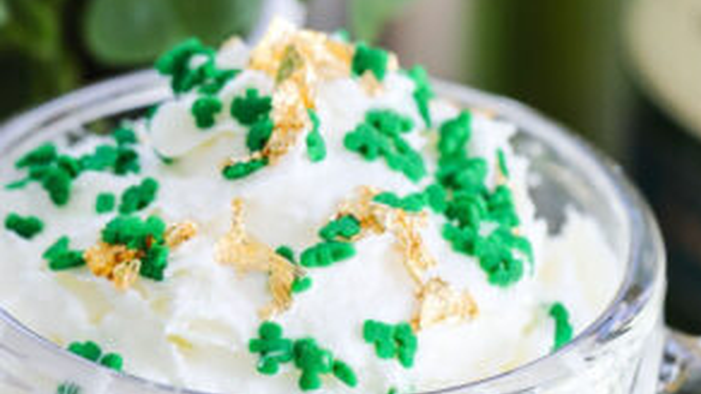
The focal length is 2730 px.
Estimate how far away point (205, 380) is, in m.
0.305
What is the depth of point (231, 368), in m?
0.306
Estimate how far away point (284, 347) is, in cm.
30.4
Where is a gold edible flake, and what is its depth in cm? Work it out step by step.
Position in the image: (258, 260)
Endpoints: (231, 205), (289, 303)
Size in pixels = √((289 - 231)² + (303 - 205)²) = 114 px
Actual size ≈ 1.3 cm
Distance from the camera = focal length × actual size / size in pixels = 2730 × 1.3 / 114 = 31.1 cm
